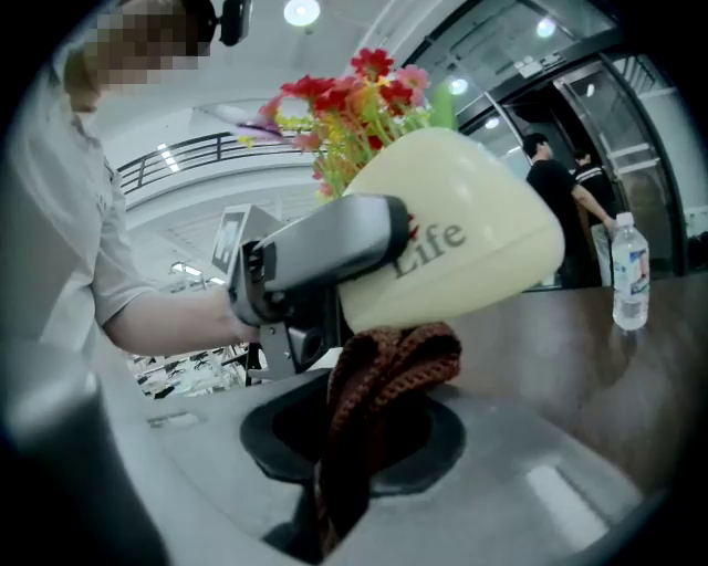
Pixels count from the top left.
Tell me how far into the scene the spot at pixel [464, 365] sits, measured from the camera. Roughly is fine. Say it as you would aloud.
Twenty-seven centimetres
between the spot at pixel [305, 180] and the spot at pixel [212, 240] which is further from camera
The spot at pixel [212, 240]
Depth estimate for the spot at pixel [276, 161], please. Roughly is fine. Say it as you would aloud.
One hundred eighty-one centimetres
